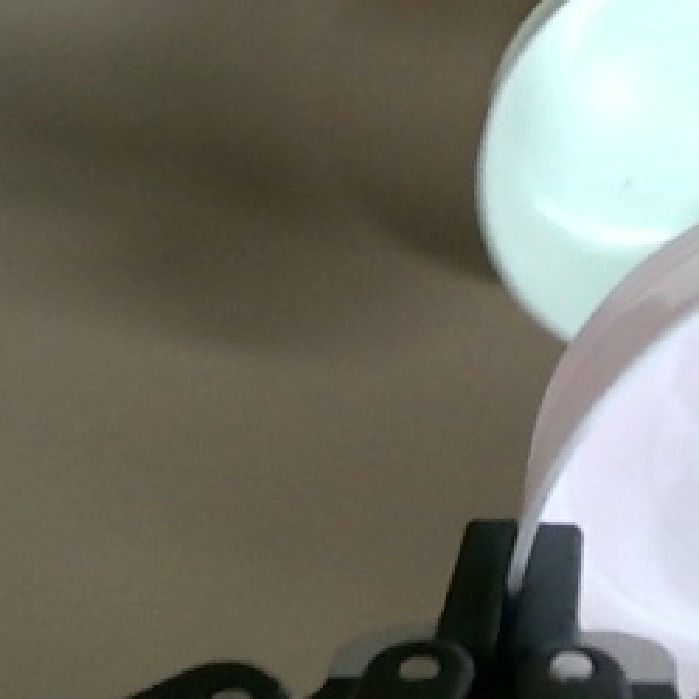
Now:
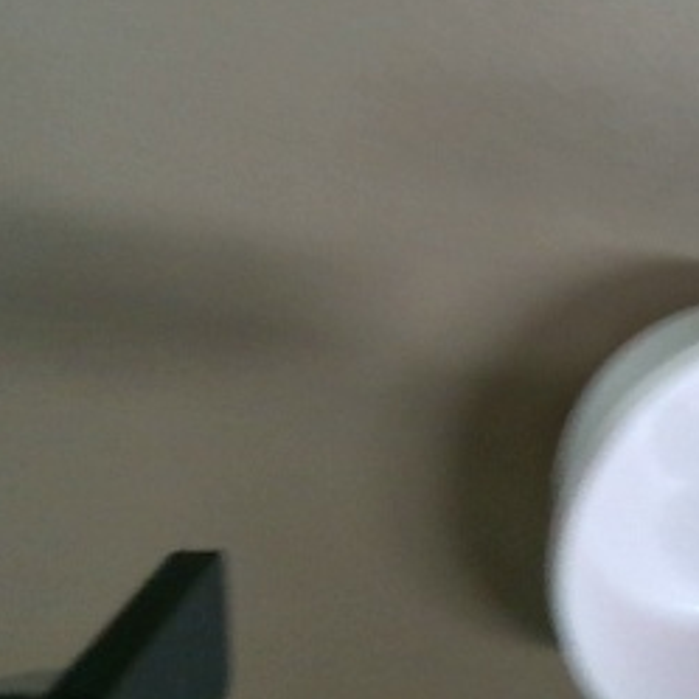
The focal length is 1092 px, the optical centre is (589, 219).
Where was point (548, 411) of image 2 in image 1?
[486, 37]
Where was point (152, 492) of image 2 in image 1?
[85, 81]
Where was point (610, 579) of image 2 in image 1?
[536, 194]
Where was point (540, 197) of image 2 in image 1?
out of view
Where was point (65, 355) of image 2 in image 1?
out of view
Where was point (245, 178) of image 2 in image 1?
out of view
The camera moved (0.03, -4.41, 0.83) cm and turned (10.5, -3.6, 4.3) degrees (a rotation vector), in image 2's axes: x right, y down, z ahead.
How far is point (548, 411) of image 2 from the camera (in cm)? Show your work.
In image 1: (486, 37)
Lens distortion: small
With the camera's turn undone = (486, 37) rotated by (-10.5, 3.6, -4.3) degrees = (550, 244)
Shift in y = 244 - 411 = -167 px
Pixels from centre = 244 - 219 = 25 px
Depth = (focal length * move down - pixels from centre * move ahead) / shift = (1092 * (-4.41) - 25 * 0.83) / (-167) = (-4815.72 - 20.75) / (-167) = -4836.47 / (-167) = 29.0 cm
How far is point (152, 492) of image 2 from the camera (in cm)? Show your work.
In image 1: (85, 81)
Lens distortion: small
With the camera's turn undone = (85, 81) rotated by (-10.5, 3.6, -4.3) degrees = (166, 317)
Shift in y = 317 - 492 = -175 px
Pixels from centre = 317 - 219 = 98 px
Depth = (focal length * move down - pixels from centre * move ahead) / shift = (1092 * (-4.41) - 98 * 0.83) / (-175) = (-4815.72 - 81.34) / (-175) = -4897.06 / (-175) = 28.0 cm
